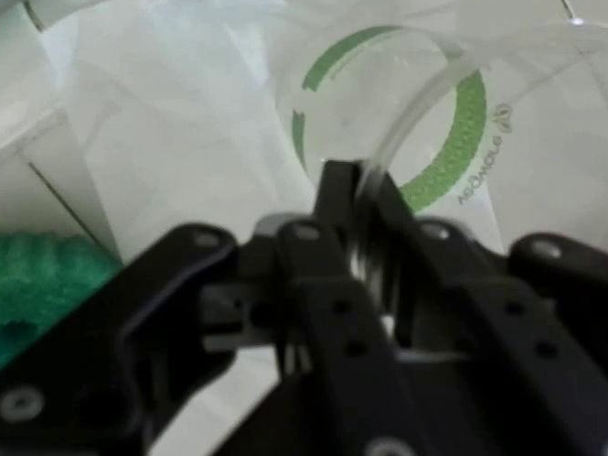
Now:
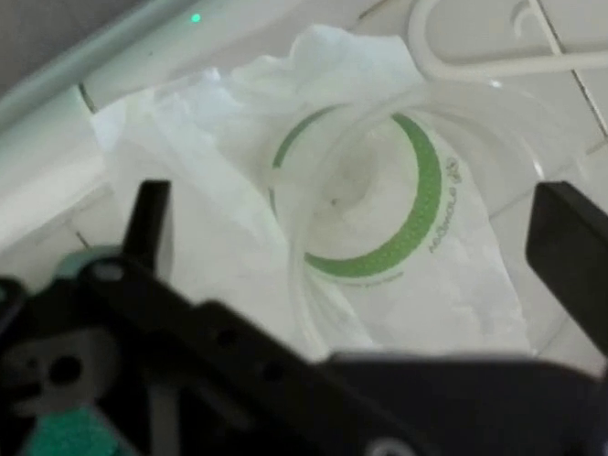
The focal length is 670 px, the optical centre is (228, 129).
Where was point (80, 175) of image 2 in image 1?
[31, 100]
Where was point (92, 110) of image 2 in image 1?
[40, 28]
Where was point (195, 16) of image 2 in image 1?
out of view
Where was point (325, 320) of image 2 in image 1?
hidden
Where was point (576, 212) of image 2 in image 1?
on the gripper
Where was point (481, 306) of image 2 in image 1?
hidden
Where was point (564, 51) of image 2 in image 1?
out of view
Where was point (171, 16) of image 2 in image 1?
out of view
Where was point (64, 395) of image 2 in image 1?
on the gripper
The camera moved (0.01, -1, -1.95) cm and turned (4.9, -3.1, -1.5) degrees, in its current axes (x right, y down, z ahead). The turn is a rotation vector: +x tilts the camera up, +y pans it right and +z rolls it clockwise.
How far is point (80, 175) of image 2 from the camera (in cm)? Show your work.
In image 1: (31, 100)
Lens distortion: small
Without the rotation = (31, 100) rotated by (-4.9, 3.1, 1.5) degrees = (70, 153)
Disparity in y = 153 − 175 = -22 px
Pixels from centre = 153 − 129 = 24 px
Depth = (focal length × move down − pixels from centre × move ahead) ÷ disparity = (670 × (-1) − 24 × (-1.95)) ÷ (-22) = (-670 − (-46.8)) ÷ (-22) = -623.2 ÷ (-22) = 28.3 cm
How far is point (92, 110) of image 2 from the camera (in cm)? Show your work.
In image 1: (40, 28)
Lens distortion: small
Without the rotation = (40, 28) rotated by (-4.9, 3.1, 1.5) degrees = (82, 83)
Disparity in y = 83 − 110 = -27 px
Pixels from centre = 83 − 129 = -46 px
Depth = (focal length × move down − pixels from centre × move ahead) ÷ disparity = (670 × (-1) − (-46) × (-1.95)) ÷ (-27) = (-670 − 89.7) ÷ (-27) = -759.7 ÷ (-27) = 28.1 cm
